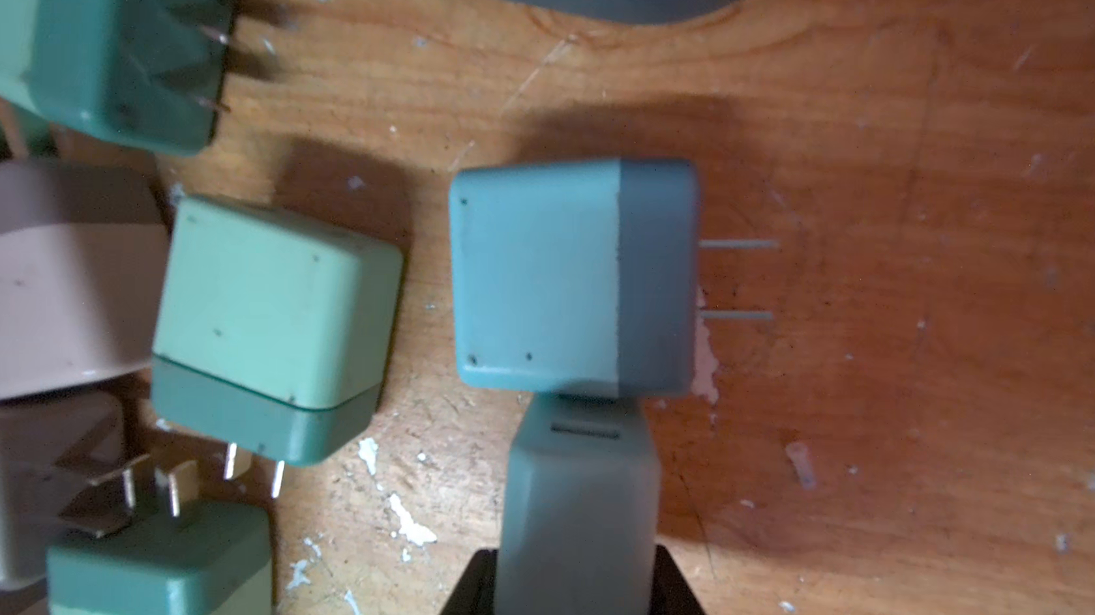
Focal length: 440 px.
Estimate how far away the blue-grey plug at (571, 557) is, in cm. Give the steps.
True size: about 2.5 cm
Endpoints: (499, 550), (653, 566)
Apparent size = sqrt((653 - 499)^2 + (566 - 550)^2) = 155 px
Depth = focal length * true size / apparent size = 440 * 2.5 / 155 = 7.1 cm
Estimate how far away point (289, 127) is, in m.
0.11
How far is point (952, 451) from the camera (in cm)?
10.1
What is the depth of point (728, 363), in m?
0.10
